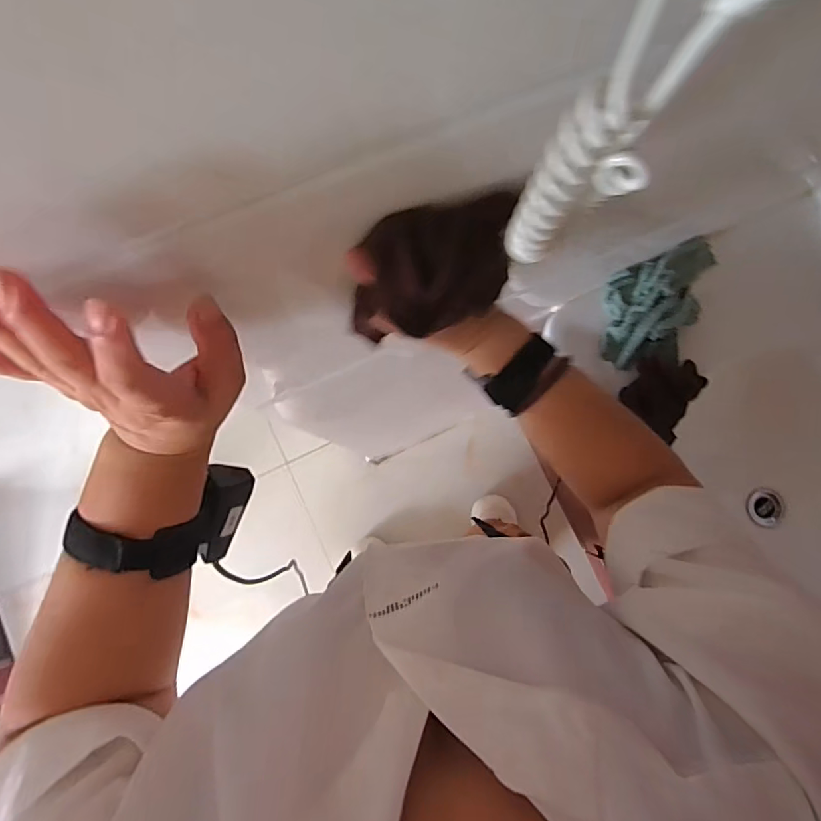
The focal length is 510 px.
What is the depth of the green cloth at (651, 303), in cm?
67.8
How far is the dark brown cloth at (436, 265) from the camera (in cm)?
34.4
